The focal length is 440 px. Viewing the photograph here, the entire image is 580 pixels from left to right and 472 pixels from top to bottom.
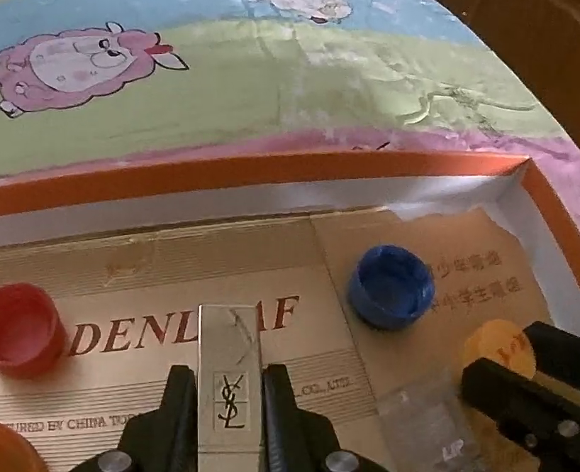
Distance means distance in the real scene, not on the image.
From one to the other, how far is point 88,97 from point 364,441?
20.9 cm

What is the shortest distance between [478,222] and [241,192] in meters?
0.11

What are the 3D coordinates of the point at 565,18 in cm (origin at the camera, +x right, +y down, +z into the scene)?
(44.3, -34.4, 52.1)

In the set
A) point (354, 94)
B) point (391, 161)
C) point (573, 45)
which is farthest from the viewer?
point (573, 45)

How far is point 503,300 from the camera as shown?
170 millimetres

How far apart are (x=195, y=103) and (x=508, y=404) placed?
195mm

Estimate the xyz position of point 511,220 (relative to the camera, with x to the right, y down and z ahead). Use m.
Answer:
(0.110, -0.009, 0.195)

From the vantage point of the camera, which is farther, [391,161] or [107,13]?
[107,13]

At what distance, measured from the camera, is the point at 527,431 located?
0.10 meters

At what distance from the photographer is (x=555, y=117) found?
586 millimetres

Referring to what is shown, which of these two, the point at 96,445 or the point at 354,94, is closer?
the point at 96,445

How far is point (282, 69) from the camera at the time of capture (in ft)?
0.82

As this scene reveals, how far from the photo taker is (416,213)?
0.618 ft

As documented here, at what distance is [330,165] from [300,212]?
2.4 cm

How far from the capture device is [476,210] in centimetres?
19.7

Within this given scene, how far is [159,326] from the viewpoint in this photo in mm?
136

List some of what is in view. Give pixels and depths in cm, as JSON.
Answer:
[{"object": "gold lipstick case", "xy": [229, 395], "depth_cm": 10.7}, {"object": "orange-rimmed box", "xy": [165, 186], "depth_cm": 14.6}]

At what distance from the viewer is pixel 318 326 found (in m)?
0.15
